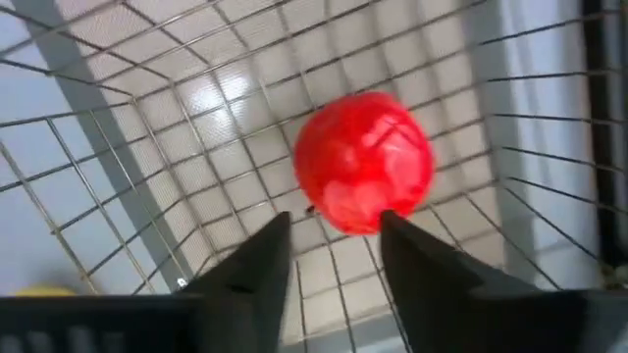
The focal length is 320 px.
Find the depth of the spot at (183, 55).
about 21.3 cm
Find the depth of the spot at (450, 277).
about 6.4 cm
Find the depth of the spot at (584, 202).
about 24.8 cm
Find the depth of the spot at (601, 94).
about 22.1 cm
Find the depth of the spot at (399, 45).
about 21.4 cm
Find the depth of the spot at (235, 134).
about 22.8 cm
